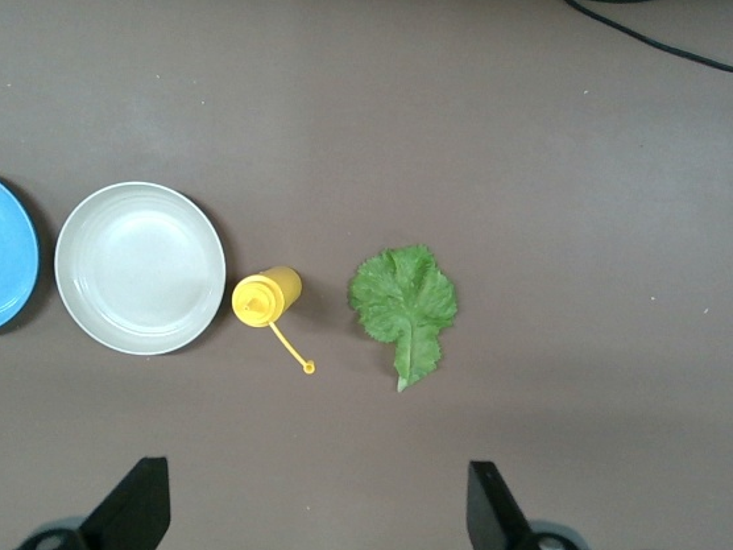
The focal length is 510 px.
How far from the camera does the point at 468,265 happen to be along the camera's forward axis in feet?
1.959

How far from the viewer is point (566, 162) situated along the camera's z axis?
0.584 m

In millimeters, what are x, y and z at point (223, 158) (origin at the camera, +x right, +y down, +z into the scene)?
(-165, -133, 587)

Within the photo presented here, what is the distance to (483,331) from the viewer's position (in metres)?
0.604

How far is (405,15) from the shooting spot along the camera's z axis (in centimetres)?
56.9

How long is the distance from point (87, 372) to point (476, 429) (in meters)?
0.481

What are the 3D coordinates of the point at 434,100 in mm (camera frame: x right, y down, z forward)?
(76, -195, 578)

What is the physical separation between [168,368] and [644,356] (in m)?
0.571

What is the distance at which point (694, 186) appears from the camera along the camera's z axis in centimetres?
58.5

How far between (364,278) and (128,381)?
0.317 metres

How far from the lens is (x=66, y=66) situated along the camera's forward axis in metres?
0.577

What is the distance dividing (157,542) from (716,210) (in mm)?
658

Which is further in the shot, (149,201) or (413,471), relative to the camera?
(413,471)

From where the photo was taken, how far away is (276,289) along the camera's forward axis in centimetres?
46.0

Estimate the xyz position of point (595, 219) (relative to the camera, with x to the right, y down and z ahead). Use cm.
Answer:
(26.2, -6.3, 59.0)

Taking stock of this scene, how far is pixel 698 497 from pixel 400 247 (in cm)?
48.0

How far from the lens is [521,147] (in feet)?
1.911

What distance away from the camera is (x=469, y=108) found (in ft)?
1.898

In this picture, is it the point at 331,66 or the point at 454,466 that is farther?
the point at 454,466

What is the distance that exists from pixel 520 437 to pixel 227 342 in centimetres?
37.2
